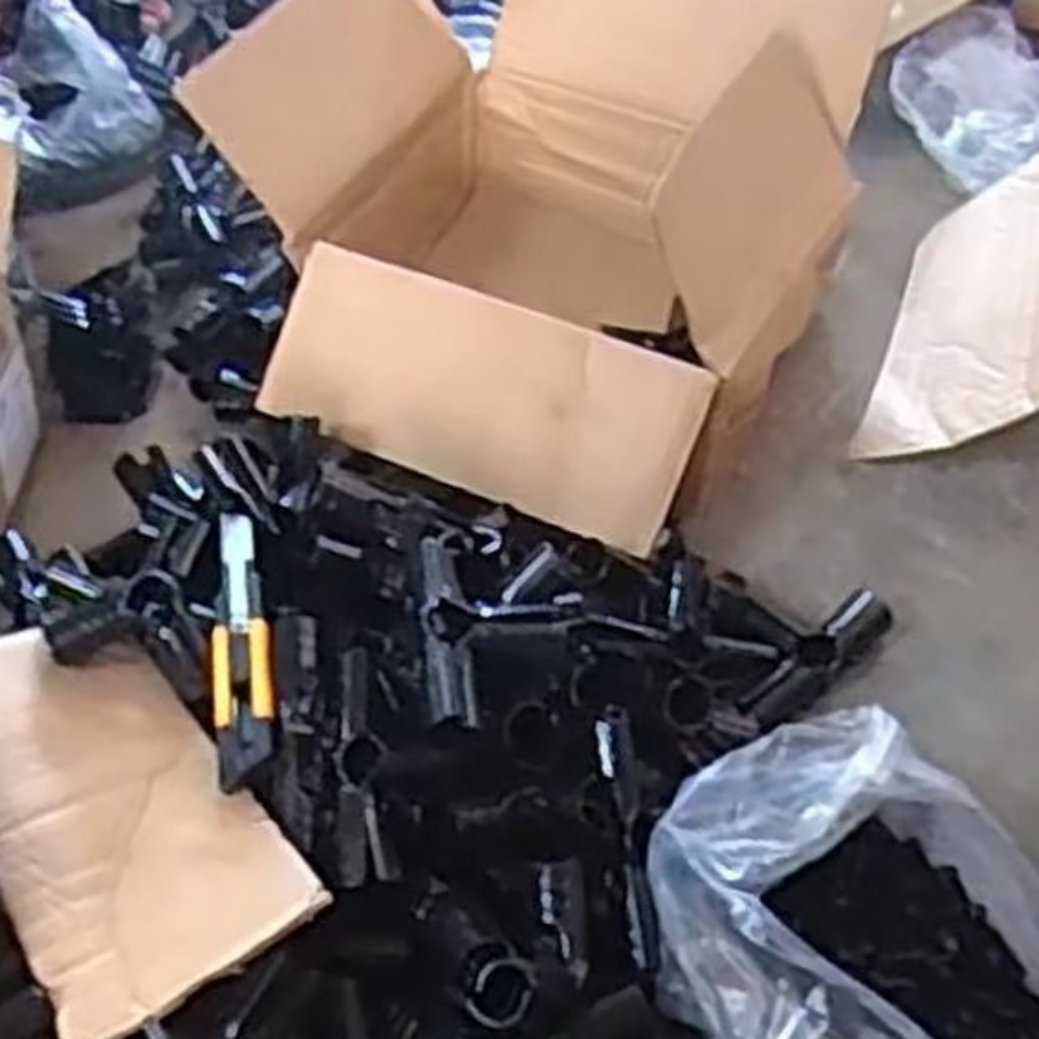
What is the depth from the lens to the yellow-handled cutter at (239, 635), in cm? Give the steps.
Opposite edges: (234, 512), (244, 785)
Physical span across the view ≈ 15.6 cm
Span in the image = √((244 - 234)² + (785 - 512)²) = 273 px
Focal length ≈ 1450 px
Depth = focal length · physical span / span in the image = 1450 · 15.6 / 273 = 82.9 cm
